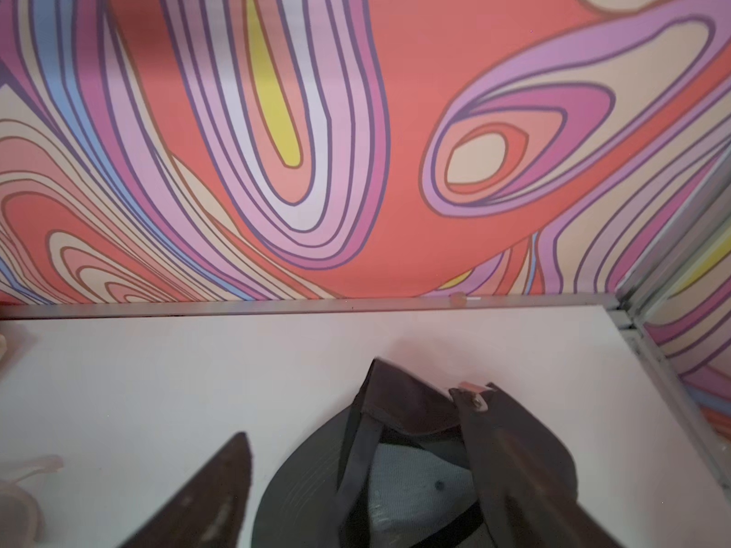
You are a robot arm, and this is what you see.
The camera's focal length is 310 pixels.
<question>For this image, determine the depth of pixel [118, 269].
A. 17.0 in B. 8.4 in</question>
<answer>A</answer>
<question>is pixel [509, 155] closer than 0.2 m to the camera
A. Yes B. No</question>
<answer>B</answer>
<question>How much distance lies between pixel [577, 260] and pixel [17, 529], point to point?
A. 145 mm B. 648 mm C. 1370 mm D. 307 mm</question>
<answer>B</answer>
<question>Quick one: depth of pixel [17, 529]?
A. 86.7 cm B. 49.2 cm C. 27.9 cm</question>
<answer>C</answer>
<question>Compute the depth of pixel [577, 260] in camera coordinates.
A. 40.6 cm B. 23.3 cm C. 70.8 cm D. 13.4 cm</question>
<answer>A</answer>
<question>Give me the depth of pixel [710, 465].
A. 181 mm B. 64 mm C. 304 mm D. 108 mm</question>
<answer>C</answer>
